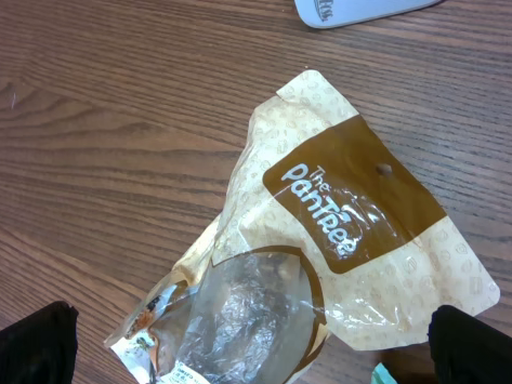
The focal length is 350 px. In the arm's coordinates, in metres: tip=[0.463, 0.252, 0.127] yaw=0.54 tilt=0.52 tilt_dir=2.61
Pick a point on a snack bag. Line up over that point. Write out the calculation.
Snack bag: at (331, 254)
Where the gripper would land: (307, 267)
Offset right in the image ≈ 0.012 m
Offset up in the image ≈ 0.007 m
Image right, in the arm's axes = (cos(yaw), sin(yaw)) = (cos(0.54), sin(0.54)) = (0.858, 0.514)
Image up, in the arm's axes = (-sin(yaw), cos(yaw)) = (-0.514, 0.858)
Move = offset right · image right + offset up · image up = 0.012 · (0.858, 0.514) + 0.007 · (-0.514, 0.858) = (0.007, 0.012) m
New position = tip + move = (0.463, 0.252) + (0.007, 0.012) = (0.470, 0.264) m
Length of the move = √(0.007² + 0.012²) = 0.014 m
Already lined up (within 0.02 m)? 0.014 < 0.02, so yes
